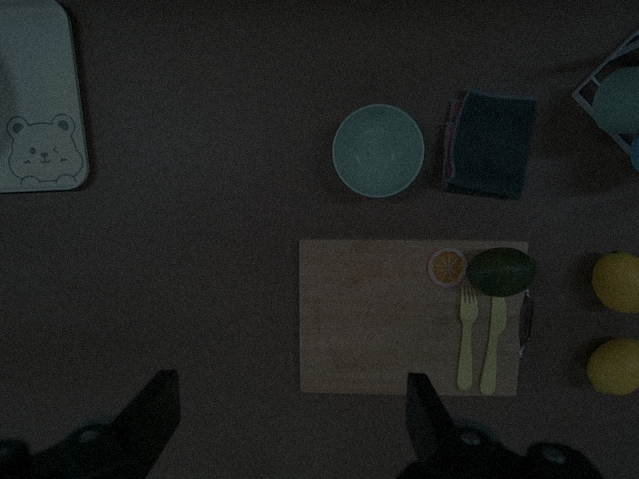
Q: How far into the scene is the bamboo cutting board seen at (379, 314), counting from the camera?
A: Roughly 57.2 cm
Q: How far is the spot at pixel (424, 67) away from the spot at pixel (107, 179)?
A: Roughly 49.4 cm
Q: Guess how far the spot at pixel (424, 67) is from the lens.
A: Roughly 53.6 cm
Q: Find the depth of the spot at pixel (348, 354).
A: Roughly 58.3 cm
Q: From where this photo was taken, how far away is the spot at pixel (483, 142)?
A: Roughly 52.6 cm
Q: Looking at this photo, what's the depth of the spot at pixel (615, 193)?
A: Roughly 54.6 cm
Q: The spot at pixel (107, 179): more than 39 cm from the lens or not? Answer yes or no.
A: Yes
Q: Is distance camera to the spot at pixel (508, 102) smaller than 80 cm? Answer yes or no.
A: Yes
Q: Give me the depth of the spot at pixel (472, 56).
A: Roughly 53.1 cm
